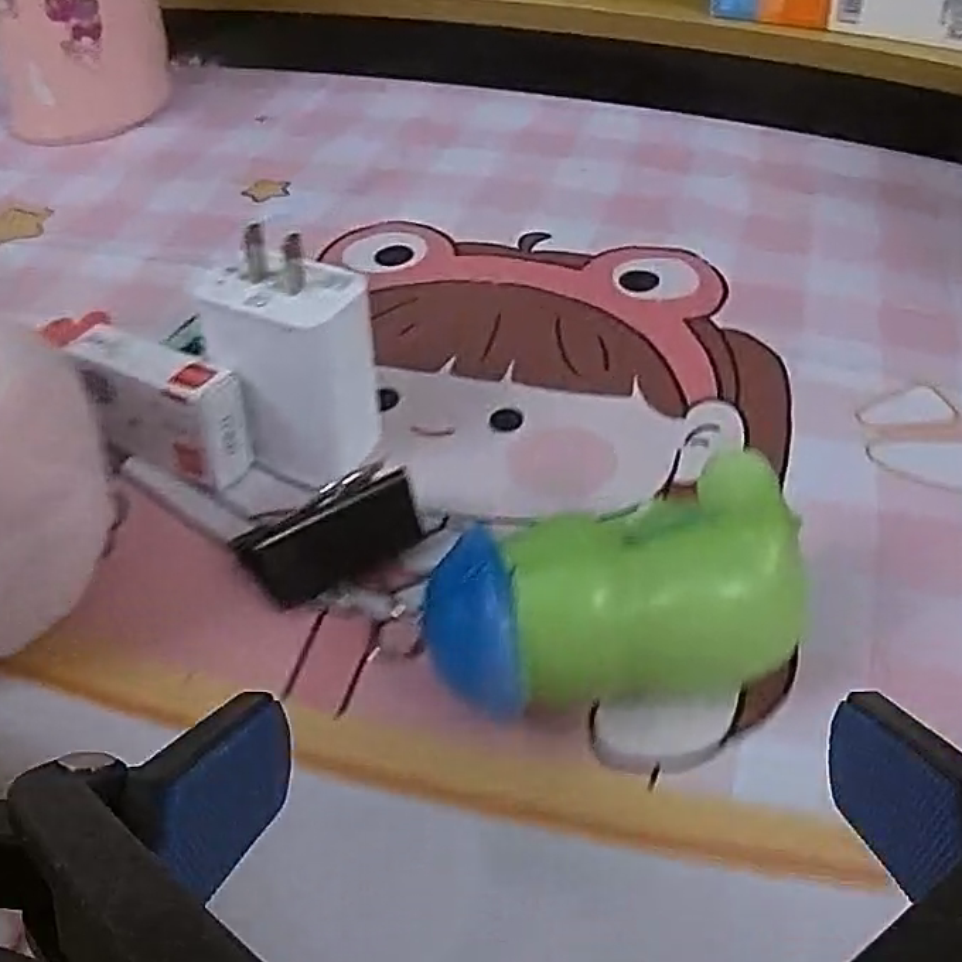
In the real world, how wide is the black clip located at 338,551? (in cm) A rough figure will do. It measures about 2 centimeters.
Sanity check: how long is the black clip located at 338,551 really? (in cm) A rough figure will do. 4 centimeters or so.
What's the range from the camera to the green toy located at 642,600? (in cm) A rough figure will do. It's 20 centimeters away.
